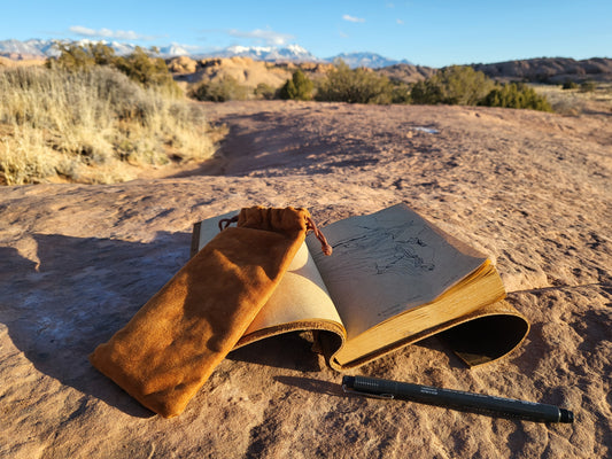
Could a parallel gripper set to 3 centimetres close around the black pen located at 455,399?
A) No
B) Yes
B
closer to camera: the sketchbook page located at 389,266 or the pen clip located at 366,394?
A) the sketchbook page
B) the pen clip
B
Estimate the physical length of the black pen located at 455,399 from the picture.
A) 27 centimetres
B) 7 centimetres
C) 13 centimetres
D) 3 centimetres
C
What distance is the drawstring cord on pouch located at 309,227 from the camera at?
A) 85 centimetres
B) 142 centimetres
C) 50 centimetres
D) 30 centimetres
D
